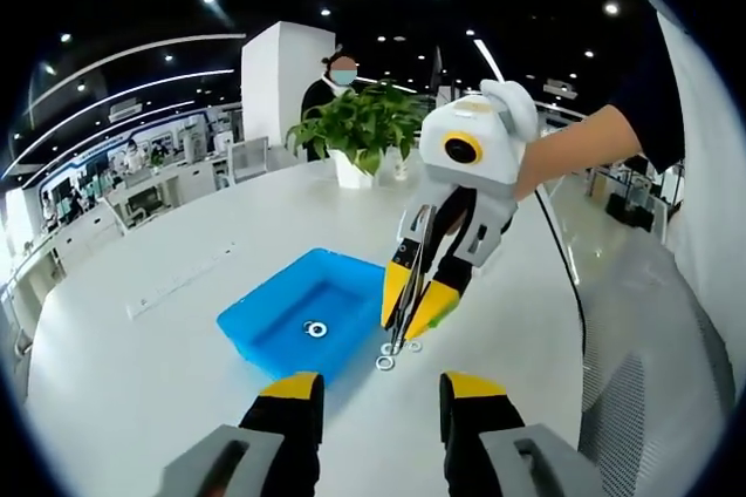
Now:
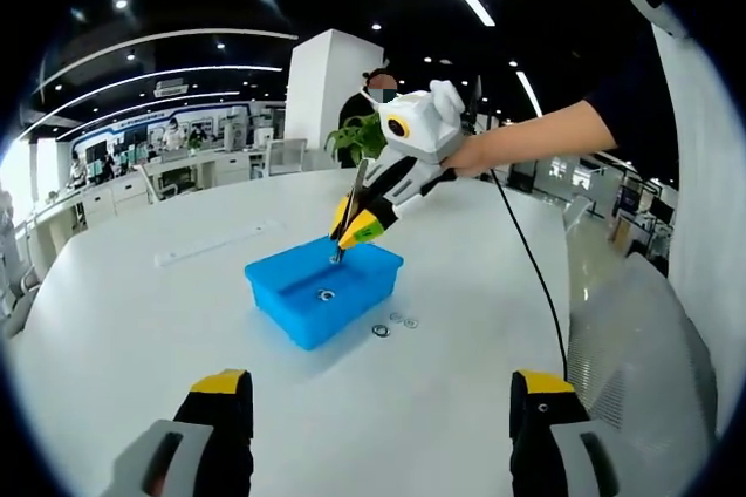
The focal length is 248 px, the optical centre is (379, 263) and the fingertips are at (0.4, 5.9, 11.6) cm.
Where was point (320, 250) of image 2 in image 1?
[302, 271]
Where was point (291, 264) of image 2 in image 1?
[270, 298]
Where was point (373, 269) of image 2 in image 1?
[363, 289]
